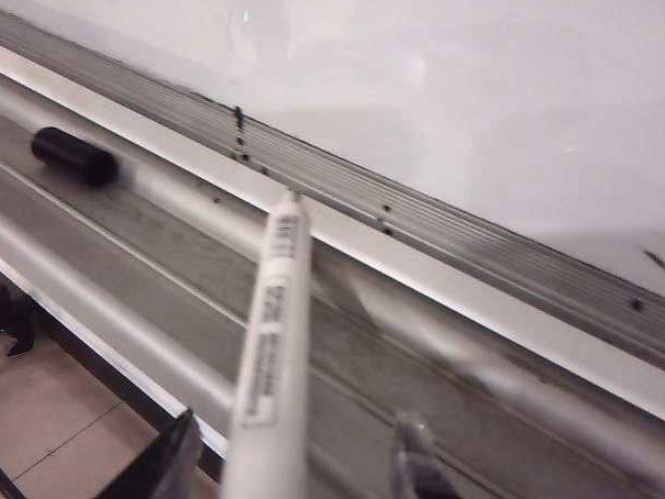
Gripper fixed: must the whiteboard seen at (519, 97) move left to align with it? Yes.
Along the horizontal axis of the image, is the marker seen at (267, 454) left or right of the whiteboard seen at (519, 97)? Left.
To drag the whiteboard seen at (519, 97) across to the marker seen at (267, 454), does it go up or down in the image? Down.
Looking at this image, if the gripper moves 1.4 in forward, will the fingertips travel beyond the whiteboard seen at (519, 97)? No.
